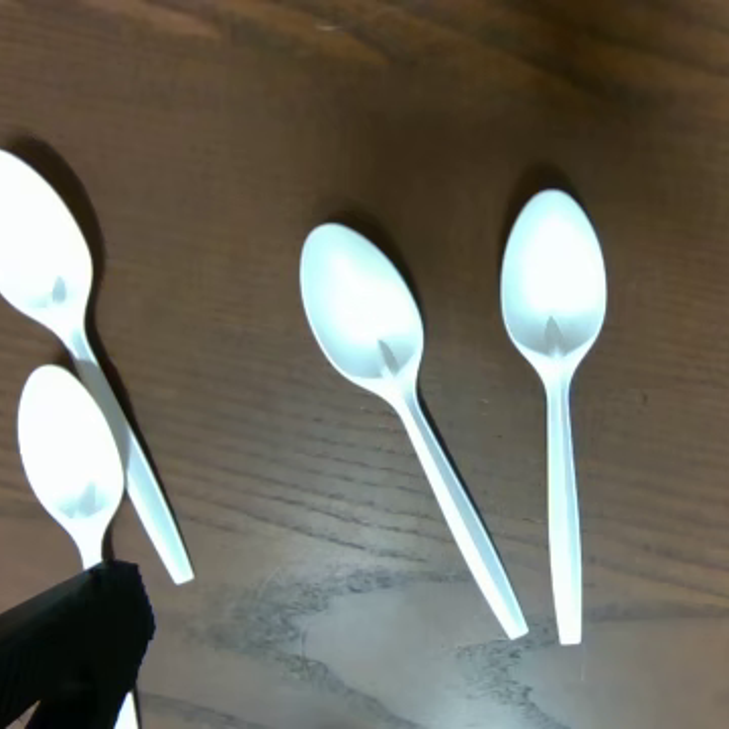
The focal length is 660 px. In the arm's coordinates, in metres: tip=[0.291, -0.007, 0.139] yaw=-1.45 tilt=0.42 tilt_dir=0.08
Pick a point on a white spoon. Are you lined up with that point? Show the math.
White spoon: at (65, 436)
Where the gripper would land: (437, 442)
Offset right in the picture ≈ -0.134 m
Offset up in the picture ≈ 0.001 m
Picture right, in the arm's axes = (cos(yaw), sin(yaw)) = (cos(-1.45), sin(-1.45)) = (0.121, -0.993)
Picture up, in the arm's axes = (-sin(yaw), cos(yaw)) = (0.993, 0.121)
Move = offset right · picture right + offset up · picture up = -0.134 · (0.121, -0.993) + 0.001 · (0.993, 0.121) = (-0.015, 0.133) m
Goal = tip + move = (0.291, -0.007) + (-0.015, 0.133) = (0.276, 0.126) m
Distance to move = √((-0.015)² + 0.133²) = 0.134 m
Lined up (within 0.02 m)? 0.134 ≥ 0.02, so no
